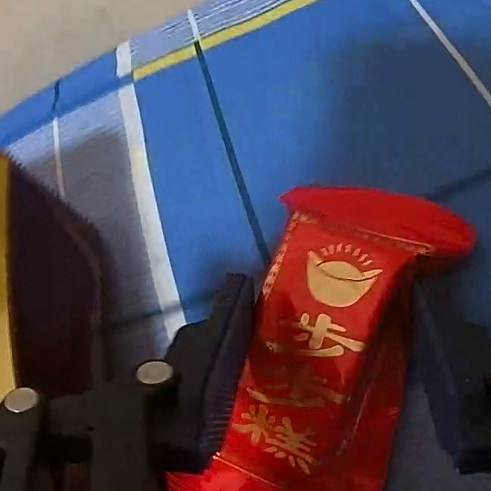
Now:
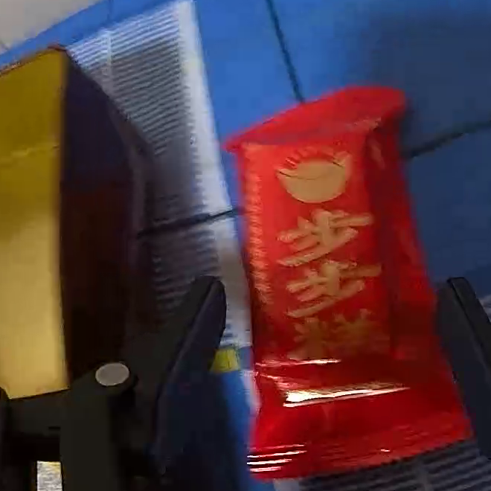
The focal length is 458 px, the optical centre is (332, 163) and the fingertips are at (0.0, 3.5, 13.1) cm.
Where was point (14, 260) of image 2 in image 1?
out of view
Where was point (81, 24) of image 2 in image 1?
[29, 115]
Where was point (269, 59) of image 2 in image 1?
[211, 147]
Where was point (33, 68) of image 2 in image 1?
out of view
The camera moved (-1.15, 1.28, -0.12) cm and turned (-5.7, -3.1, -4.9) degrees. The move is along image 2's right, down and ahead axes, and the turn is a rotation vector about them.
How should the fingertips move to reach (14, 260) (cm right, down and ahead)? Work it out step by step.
Same point in image 1: out of view, so can't triangulate
Depth ≈ 15.5 cm
Right of the camera ≈ -13.3 cm
Down from the camera ≈ 4.0 cm
From the fingertips = (right, down, depth) − fingertips = (-13.3, 4.0, 15.5) − (0.0, 3.5, 13.1) = (-13.3, 0.5, 2.4) cm
If I closed now, would that point be between the fingertips? no
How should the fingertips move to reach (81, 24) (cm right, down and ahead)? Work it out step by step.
Same point in image 1: (29, 115)
Lens distortion: too large to triangulate
Depth ≈ 20.0 cm
Right of the camera ≈ -12.8 cm
Down from the camera ≈ -7.1 cm
From the fingertips = (right, down, depth) − fingertips = (-12.8, -7.1, 20.0) − (0.0, 3.5, 13.1) = (-12.8, -10.6, 6.9) cm
If I closed now, would that point be between the fingertips? no
